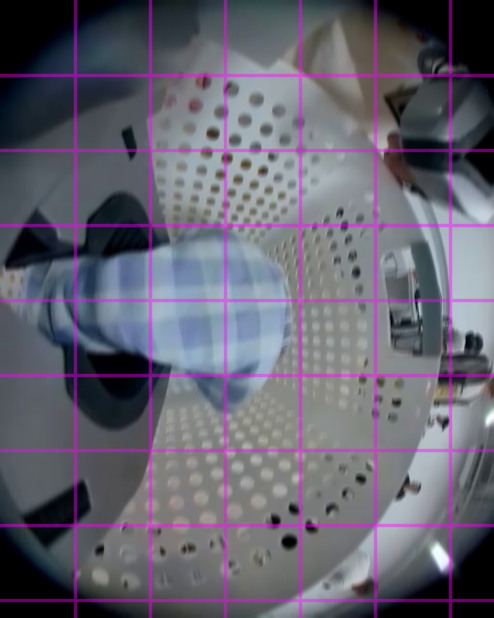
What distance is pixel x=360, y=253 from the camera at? It's roughly 4.6 in from the lens.
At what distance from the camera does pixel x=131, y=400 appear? I'd estimate 1.9 in.
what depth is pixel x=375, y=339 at Depth: 4.0 in.
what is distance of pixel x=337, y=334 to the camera It's about 5.3 in away.
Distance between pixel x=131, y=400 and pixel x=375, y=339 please It comes to 6.8 in.
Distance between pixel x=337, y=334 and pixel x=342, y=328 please approx 0.4 in
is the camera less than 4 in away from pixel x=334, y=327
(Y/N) N
